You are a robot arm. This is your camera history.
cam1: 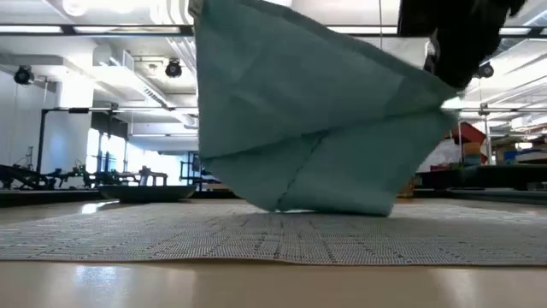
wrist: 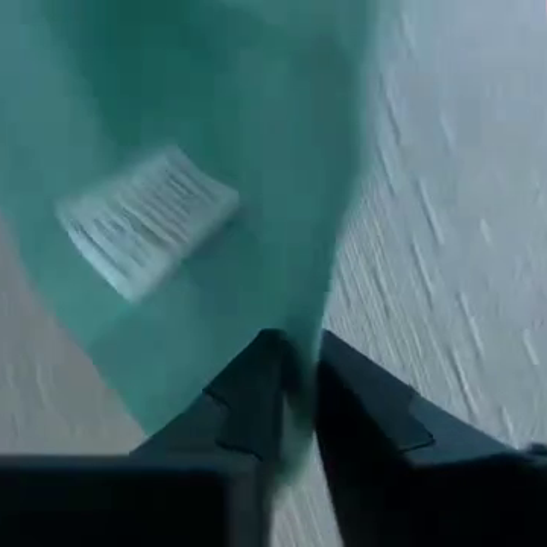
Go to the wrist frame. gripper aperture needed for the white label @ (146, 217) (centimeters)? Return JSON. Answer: {"estimate_cm": 6.9}
